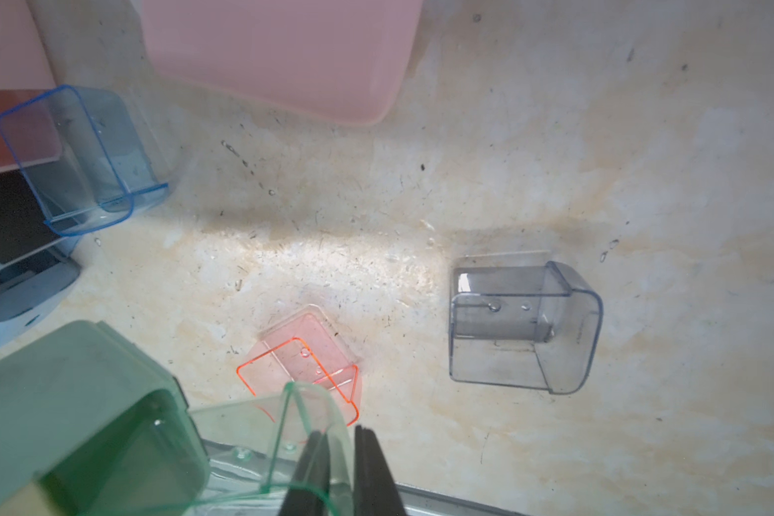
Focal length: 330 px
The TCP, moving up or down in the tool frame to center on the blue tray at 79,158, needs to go 49 millimeters up.
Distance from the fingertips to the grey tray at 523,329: 133 millimeters.
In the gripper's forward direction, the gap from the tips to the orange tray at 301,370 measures 102 millimeters.
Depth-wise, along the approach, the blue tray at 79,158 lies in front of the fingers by 115 millimeters.
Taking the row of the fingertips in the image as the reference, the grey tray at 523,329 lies above it.
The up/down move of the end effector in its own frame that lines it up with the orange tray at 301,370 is 78 millimeters down.
